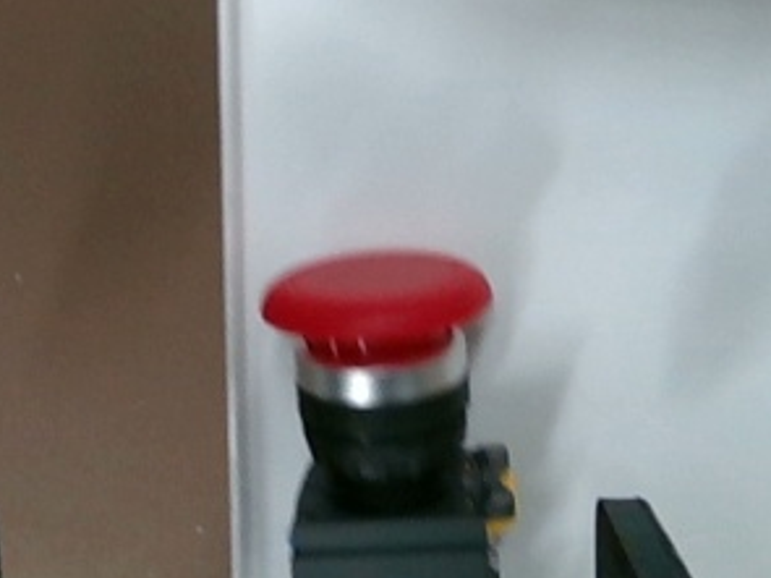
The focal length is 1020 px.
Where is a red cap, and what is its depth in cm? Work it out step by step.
Location: (367, 304)
Opposite edges: (262, 308), (484, 308)
Size in pixels = 484 - 262 = 222 px
Actual size ~ 5.0 cm
Depth = focal length * actual size / size in pixels = 1020 * 5.0 / 222 = 23.0 cm
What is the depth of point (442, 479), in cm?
22.7
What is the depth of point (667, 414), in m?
0.277
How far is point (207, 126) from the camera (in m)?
0.345
